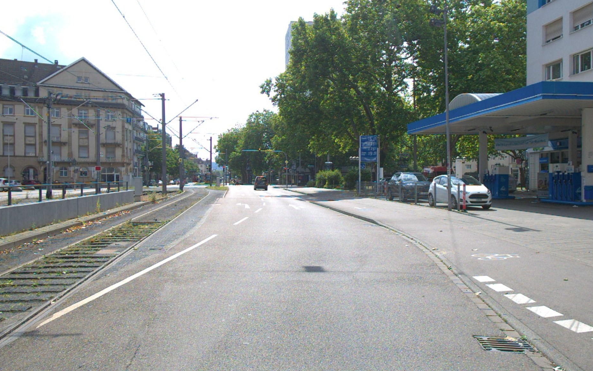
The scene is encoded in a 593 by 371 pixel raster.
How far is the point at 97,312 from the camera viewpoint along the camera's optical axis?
19.6 ft

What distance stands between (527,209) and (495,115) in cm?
651

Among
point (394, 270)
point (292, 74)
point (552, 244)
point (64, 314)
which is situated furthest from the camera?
point (292, 74)

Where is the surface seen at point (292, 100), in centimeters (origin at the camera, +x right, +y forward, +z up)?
(-39, 5384, 840)

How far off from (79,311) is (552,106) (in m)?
23.2

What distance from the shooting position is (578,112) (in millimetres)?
25688

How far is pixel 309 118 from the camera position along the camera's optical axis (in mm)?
53606

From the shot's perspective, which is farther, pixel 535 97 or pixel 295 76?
pixel 295 76

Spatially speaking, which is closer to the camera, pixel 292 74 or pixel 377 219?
pixel 377 219

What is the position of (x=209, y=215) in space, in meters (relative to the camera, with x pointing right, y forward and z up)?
(-3.40, 20.30, -1.13)

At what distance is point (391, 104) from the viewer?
172ft

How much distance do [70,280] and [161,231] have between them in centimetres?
683

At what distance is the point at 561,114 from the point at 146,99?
1106 inches

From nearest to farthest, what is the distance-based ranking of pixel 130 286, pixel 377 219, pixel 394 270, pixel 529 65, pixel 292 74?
pixel 130 286, pixel 394 270, pixel 377 219, pixel 529 65, pixel 292 74

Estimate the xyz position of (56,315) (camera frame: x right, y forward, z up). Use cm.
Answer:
(-273, 587, -140)

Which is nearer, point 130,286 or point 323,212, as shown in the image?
point 130,286

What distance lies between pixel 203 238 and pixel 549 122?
1022 inches

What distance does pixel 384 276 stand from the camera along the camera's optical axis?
27.2 ft

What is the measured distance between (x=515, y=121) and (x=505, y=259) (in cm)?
2350

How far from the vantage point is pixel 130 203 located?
85.6ft

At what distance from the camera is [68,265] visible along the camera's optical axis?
29.2 ft

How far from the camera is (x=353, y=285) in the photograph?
7714 mm

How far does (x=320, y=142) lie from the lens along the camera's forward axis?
64.1m
